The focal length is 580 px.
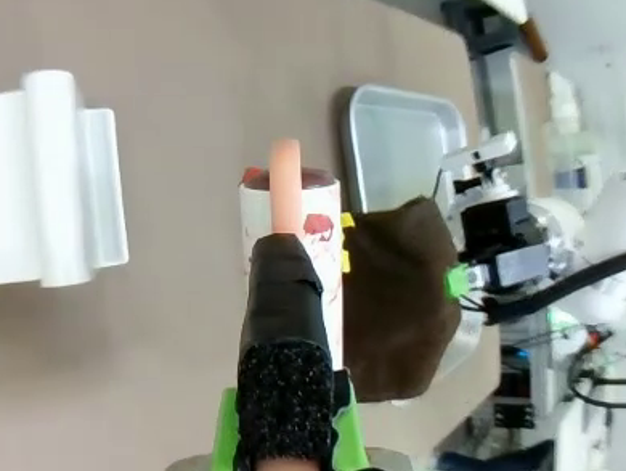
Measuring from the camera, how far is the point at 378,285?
0.45 m

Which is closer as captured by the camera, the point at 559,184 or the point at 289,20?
the point at 289,20

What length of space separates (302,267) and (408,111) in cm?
60.4

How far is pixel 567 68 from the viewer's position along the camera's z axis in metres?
3.19

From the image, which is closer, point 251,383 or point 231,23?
point 251,383

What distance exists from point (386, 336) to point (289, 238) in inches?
11.10

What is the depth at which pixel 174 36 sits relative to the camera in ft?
1.44

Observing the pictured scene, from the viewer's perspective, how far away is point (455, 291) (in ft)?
1.48

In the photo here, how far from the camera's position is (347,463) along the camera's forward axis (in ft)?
0.41

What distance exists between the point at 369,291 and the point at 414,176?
0.32 m

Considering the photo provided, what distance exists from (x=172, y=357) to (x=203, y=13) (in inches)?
11.17

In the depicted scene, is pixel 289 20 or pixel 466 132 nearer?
pixel 289 20

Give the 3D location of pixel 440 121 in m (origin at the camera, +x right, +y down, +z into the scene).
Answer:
(0.183, -0.160, 0.807)

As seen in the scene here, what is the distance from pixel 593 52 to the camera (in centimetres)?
306.3

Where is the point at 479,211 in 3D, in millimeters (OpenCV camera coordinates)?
(158, -22, 540)

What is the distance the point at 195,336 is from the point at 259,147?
0.18 m

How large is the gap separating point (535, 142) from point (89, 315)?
1773 millimetres

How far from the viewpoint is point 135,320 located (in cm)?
39.6

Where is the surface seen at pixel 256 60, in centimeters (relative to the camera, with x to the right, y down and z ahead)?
(-5.0, -15.9, 51.4)

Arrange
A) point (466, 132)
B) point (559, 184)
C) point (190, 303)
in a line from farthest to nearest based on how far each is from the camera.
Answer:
point (559, 184)
point (466, 132)
point (190, 303)

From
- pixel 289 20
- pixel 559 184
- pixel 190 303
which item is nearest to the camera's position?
pixel 190 303

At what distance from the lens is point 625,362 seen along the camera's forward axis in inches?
88.99

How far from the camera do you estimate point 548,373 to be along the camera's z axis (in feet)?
6.01
